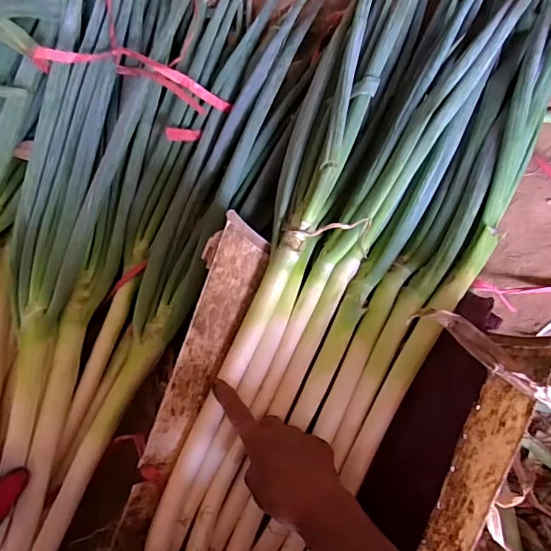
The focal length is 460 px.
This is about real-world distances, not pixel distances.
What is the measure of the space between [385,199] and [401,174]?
3.4 centimetres

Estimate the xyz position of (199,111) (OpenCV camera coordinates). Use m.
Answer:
(-0.092, -0.204, 0.604)

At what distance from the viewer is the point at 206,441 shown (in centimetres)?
46.1

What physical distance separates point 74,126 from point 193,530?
0.457 m

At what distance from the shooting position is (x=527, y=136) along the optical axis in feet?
1.698

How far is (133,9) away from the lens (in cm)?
62.8

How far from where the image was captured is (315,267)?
52.6 cm

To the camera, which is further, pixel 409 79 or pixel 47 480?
pixel 409 79

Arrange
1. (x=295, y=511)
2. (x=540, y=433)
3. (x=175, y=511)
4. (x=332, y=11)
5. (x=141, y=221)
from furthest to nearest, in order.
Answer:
(x=332, y=11) → (x=141, y=221) → (x=540, y=433) → (x=175, y=511) → (x=295, y=511)

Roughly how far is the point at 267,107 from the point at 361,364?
333mm

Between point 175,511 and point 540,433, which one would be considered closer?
point 175,511

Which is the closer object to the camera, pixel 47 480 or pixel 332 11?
pixel 47 480

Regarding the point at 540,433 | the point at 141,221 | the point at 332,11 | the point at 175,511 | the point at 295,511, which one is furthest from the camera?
the point at 332,11

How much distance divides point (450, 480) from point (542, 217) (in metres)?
0.364

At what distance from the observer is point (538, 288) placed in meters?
0.549

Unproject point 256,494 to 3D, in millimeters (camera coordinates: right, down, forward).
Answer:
(-16, 202, 419)

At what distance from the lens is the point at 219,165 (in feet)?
1.896

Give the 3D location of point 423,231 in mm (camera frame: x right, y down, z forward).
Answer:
(173, -51, 531)

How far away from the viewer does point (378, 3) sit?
588 mm

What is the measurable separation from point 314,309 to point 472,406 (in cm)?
19.4

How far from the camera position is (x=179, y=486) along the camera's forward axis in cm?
44.8

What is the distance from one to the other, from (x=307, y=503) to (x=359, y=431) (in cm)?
12.7

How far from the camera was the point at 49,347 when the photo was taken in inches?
20.36
